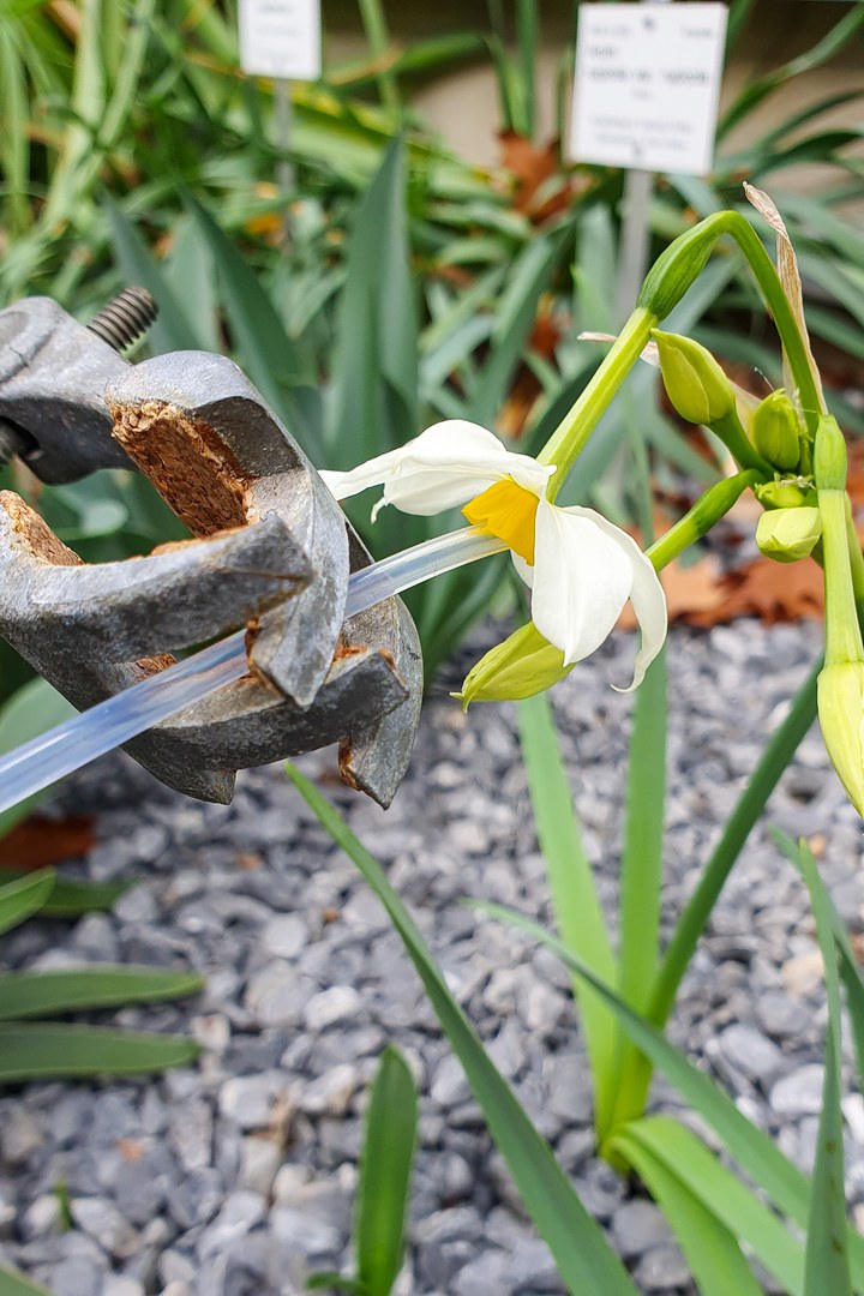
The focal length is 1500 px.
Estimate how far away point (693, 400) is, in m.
0.21
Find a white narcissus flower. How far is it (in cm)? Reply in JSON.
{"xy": [532, 533], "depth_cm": 19.2}
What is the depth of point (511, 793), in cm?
49.3
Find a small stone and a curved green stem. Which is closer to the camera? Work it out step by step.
Small stone: pixel (192, 1134), depth ≈ 36.8 cm
Curved green stem: pixel (765, 274), depth ≈ 20.8 cm
Compare the depths: 20.8 < 36.8
Answer: curved green stem
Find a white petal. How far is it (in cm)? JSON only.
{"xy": [438, 468], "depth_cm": 18.8}
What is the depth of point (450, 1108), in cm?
36.9
